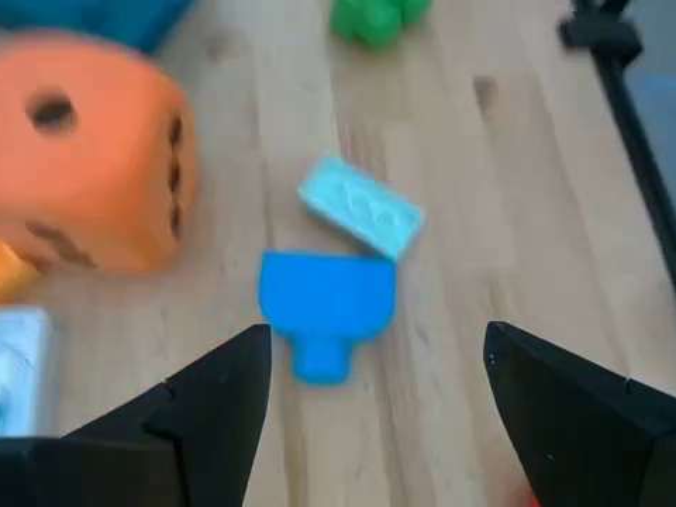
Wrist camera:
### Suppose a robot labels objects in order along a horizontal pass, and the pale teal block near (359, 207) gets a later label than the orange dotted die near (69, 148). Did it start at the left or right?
left

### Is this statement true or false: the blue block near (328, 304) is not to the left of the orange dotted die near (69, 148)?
true

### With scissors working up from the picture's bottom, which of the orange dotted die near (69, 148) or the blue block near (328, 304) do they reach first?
the blue block

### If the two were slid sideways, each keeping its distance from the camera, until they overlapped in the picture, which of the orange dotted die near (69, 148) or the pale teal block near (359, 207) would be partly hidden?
the pale teal block

